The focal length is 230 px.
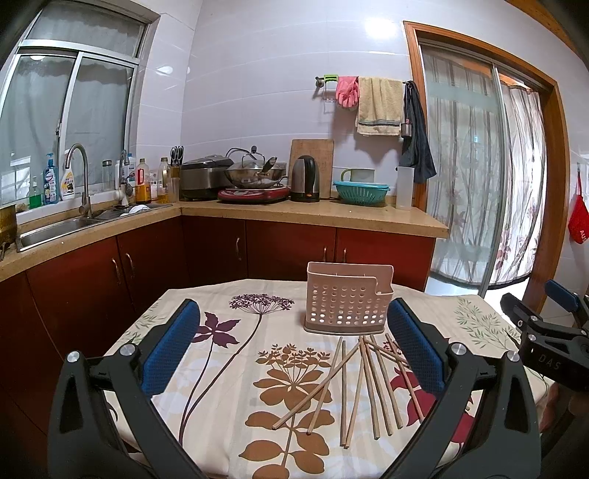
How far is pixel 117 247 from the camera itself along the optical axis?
0.648 meters

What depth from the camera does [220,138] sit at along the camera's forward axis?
1442 millimetres

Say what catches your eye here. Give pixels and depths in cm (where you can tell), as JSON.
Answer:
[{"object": "counter", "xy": [331, 215], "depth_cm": 79.2}, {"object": "kettle", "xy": [306, 184], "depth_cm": 107.2}, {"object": "kitchen table", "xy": [236, 435]}, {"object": "sink", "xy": [55, 228]}, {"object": "teal colander", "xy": [360, 192], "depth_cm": 102.4}, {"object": "pale pink perforated utensil holder", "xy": [348, 304], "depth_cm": 43.8}]

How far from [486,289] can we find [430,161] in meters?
1.090

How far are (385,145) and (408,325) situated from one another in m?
1.310

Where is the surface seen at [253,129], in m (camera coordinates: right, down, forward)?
(-0.271, -0.712, 1.363)

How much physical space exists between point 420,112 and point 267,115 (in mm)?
933

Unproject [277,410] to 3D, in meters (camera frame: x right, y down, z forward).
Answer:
(-0.026, 0.262, 0.272)

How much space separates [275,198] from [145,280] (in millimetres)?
692

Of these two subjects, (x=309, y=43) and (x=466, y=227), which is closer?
(x=309, y=43)

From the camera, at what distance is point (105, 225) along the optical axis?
59.7 cm

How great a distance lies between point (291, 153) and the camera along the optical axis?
4.285 ft

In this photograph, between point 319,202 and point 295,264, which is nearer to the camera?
point 295,264

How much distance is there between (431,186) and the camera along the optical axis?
4.286ft

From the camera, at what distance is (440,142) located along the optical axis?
47.87 inches

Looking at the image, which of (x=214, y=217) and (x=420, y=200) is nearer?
(x=214, y=217)

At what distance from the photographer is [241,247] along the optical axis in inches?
36.83

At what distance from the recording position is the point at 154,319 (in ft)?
1.507
